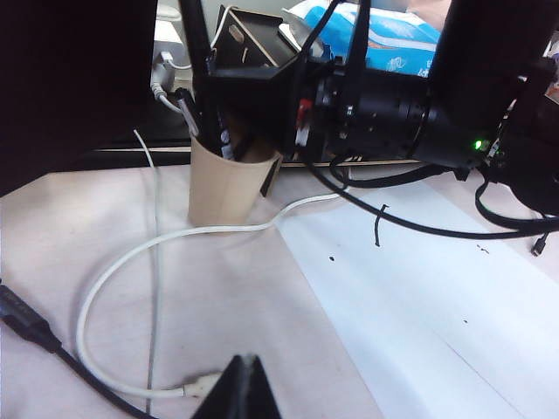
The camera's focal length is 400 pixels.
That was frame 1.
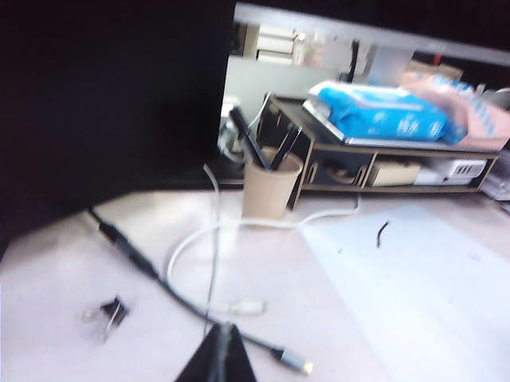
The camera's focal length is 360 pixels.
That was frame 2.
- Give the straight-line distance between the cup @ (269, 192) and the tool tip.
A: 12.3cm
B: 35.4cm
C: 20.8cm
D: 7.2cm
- B
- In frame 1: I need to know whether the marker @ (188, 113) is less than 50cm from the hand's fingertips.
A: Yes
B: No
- A
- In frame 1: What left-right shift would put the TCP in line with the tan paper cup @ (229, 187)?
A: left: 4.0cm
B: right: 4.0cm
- A
